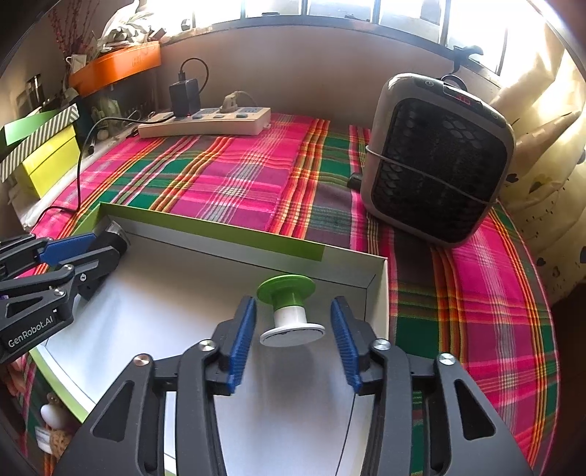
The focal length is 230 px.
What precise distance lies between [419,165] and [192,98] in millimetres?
371

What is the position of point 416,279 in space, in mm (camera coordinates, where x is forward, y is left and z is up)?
(156, -98, -26)

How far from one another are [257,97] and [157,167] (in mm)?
293

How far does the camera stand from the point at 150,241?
16.6 cm

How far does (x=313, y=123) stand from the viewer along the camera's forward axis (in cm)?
35.4

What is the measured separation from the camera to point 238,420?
3.64 inches

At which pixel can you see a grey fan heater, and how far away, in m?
(435,161), 0.128 m

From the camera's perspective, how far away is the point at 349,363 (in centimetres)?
7.4

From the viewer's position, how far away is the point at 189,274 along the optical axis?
0.149 metres

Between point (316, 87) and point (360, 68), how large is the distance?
0.098 m

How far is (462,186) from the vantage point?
125 mm

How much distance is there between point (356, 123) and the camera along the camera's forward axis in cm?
39.6

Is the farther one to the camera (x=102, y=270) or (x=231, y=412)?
(x=102, y=270)

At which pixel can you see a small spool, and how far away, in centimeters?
(289,312), 10.8 centimeters

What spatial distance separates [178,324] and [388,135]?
192 millimetres

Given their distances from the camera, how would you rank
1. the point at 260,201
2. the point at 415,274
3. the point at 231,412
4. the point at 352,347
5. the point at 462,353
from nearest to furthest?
the point at 352,347
the point at 231,412
the point at 462,353
the point at 415,274
the point at 260,201

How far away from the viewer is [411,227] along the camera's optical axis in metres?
0.172

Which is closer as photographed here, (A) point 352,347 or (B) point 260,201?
(A) point 352,347

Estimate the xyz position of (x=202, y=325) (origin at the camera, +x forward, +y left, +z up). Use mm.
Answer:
(127, 55, -49)
